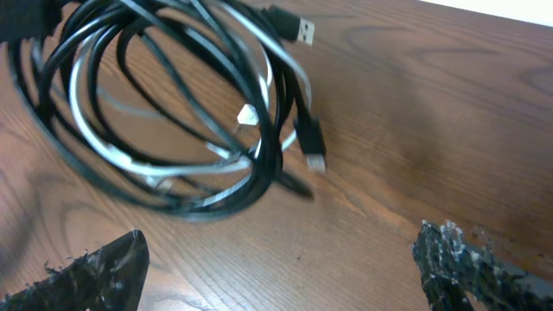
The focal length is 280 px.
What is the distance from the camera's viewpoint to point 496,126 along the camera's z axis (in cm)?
33.1

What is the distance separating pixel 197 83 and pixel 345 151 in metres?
0.270

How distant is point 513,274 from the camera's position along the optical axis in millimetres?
63

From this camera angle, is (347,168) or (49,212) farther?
(49,212)

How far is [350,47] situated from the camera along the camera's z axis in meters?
0.430

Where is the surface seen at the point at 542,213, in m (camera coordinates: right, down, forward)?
(0.274, 0.061, 0.284)

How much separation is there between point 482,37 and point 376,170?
9.87 inches

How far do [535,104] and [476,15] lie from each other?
0.522 ft

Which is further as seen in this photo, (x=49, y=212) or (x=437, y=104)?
(x=49, y=212)

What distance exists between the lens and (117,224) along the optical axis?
15.27 inches

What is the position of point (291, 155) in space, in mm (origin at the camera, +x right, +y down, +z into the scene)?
(23, 2, 374)

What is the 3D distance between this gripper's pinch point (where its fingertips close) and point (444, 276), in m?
0.052

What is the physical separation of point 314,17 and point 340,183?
29.7 centimetres

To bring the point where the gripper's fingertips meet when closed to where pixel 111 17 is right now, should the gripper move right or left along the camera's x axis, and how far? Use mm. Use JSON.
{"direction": "left", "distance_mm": 70}

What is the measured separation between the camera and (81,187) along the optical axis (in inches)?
16.91

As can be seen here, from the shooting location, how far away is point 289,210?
344 millimetres

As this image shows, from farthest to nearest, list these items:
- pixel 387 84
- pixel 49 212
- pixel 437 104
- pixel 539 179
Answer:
pixel 49 212 > pixel 387 84 > pixel 437 104 > pixel 539 179

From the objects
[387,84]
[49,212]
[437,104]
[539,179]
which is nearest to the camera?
[539,179]

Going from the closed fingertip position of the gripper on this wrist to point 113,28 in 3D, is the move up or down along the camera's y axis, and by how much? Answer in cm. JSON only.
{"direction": "up", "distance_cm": 9.1}

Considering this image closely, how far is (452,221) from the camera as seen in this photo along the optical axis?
299 mm

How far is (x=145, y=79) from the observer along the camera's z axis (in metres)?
0.501

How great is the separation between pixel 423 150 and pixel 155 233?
1.172 ft

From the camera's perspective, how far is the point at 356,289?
292mm

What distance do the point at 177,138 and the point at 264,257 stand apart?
222mm

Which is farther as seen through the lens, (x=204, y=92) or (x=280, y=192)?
(x=204, y=92)

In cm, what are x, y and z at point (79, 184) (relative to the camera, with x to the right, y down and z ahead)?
(-30.3, 4.7, 43.3)

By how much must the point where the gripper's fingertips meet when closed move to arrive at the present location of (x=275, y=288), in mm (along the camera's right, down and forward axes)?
(2, 115, 215)
